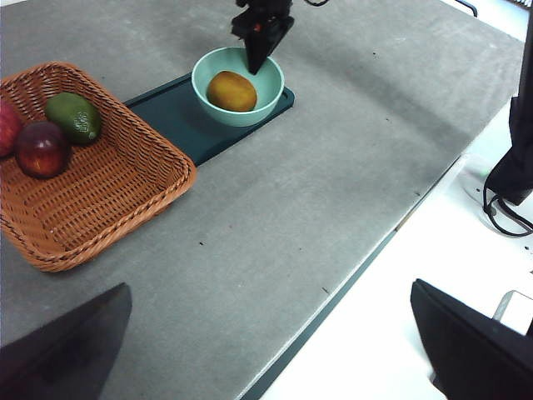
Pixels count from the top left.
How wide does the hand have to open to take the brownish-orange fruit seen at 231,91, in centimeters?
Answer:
about 7.3 cm
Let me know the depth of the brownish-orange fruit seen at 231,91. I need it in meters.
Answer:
about 0.548 m
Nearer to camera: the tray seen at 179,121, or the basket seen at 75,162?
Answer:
the basket
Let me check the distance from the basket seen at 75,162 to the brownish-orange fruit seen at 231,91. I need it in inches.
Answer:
about 9.1 in
